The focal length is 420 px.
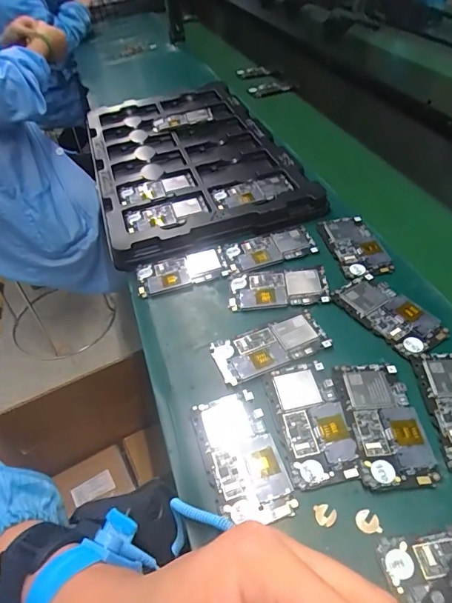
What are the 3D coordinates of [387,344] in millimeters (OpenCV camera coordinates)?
(177, 47, 464)

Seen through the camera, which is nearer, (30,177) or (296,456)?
(296,456)

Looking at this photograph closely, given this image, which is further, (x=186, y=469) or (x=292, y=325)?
(x=292, y=325)

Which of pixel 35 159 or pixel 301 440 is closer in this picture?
pixel 301 440

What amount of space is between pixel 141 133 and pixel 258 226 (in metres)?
0.430

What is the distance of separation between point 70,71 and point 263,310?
5.133ft

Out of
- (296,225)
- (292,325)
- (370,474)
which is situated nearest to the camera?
(370,474)

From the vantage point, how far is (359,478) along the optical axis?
368 millimetres

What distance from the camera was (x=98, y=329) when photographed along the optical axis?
4.728ft

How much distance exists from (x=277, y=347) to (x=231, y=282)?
0.127 m

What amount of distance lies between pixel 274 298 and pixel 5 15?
1472 mm

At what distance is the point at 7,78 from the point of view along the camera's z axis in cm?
87.8

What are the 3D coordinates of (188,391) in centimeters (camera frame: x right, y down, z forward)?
(-4.0, 9.6, 45.2)

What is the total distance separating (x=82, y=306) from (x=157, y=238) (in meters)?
0.974

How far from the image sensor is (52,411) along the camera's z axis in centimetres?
85.3

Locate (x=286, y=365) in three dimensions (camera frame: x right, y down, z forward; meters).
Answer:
(0.065, 0.069, 0.455)

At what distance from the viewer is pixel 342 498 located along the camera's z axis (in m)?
0.360

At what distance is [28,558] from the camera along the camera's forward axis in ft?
0.765

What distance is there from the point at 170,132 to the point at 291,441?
27.75 inches

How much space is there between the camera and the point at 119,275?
1.197 meters

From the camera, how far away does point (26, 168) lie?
101.4cm

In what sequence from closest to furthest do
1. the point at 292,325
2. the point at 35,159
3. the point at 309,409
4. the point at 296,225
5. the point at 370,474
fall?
1. the point at 370,474
2. the point at 309,409
3. the point at 292,325
4. the point at 296,225
5. the point at 35,159

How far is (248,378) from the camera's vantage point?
44.9 centimetres
